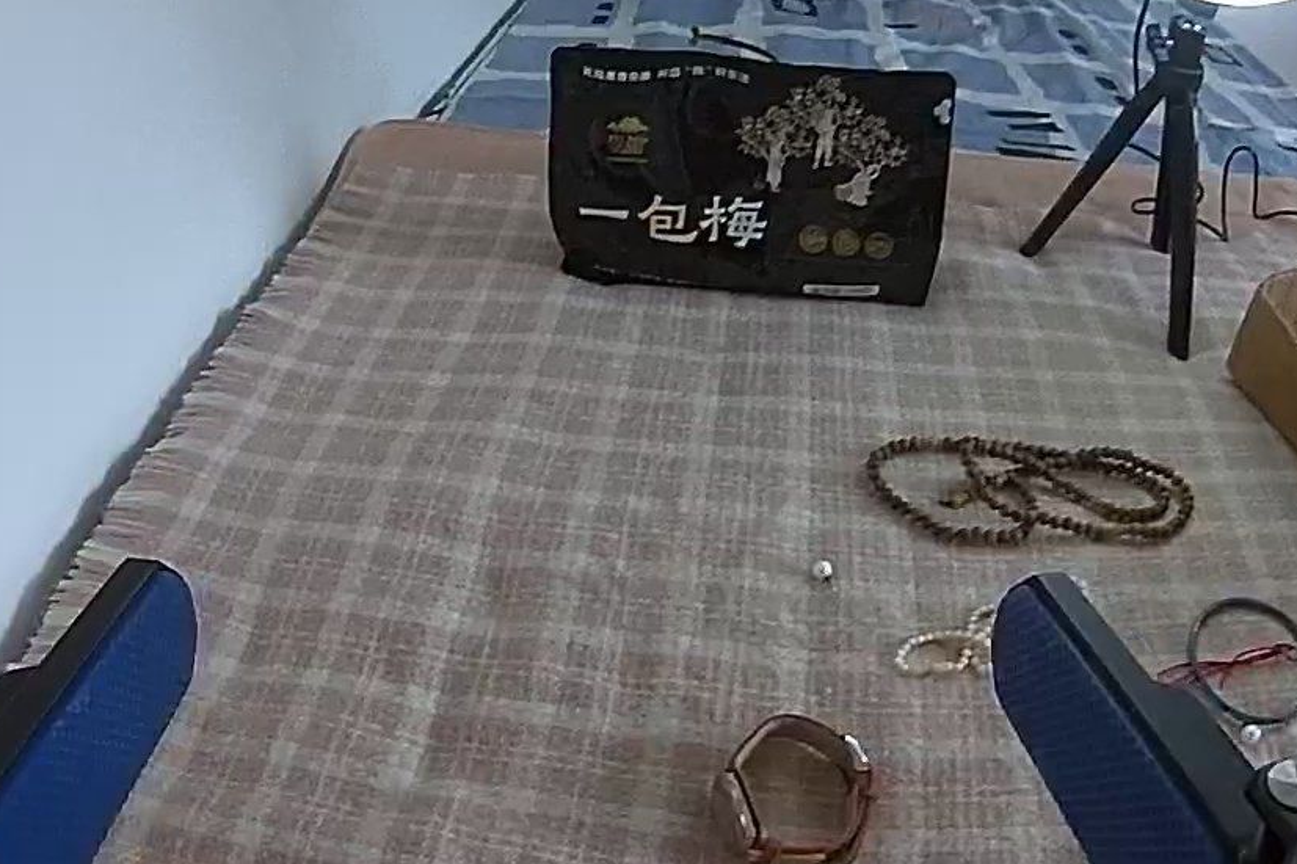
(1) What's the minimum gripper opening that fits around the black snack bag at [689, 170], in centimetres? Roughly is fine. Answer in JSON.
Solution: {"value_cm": 14}
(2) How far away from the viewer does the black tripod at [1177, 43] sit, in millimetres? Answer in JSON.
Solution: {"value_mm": 484}
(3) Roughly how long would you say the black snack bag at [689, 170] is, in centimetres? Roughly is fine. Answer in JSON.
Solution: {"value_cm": 23}
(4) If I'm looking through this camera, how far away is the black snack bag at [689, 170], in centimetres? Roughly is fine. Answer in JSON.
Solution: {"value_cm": 56}
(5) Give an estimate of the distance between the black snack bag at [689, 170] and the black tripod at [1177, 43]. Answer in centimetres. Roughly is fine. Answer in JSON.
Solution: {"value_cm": 31}
